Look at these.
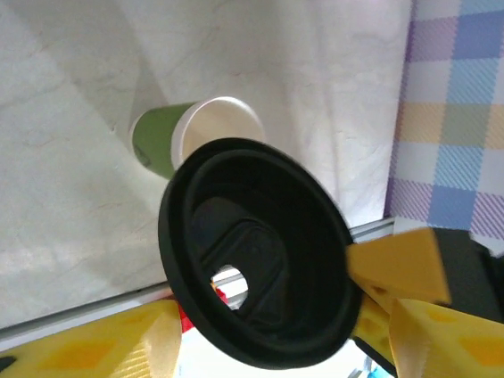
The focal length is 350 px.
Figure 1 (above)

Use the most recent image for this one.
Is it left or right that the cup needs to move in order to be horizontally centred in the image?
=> Right
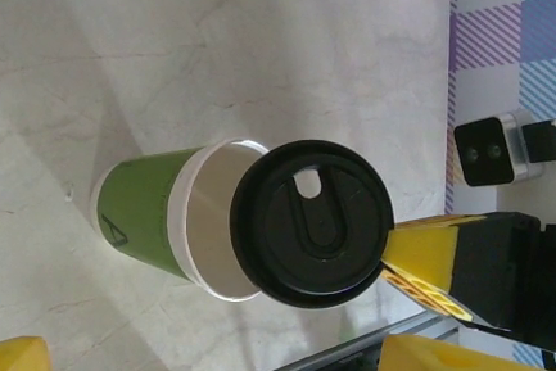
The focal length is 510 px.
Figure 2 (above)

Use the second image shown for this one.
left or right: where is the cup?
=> Left
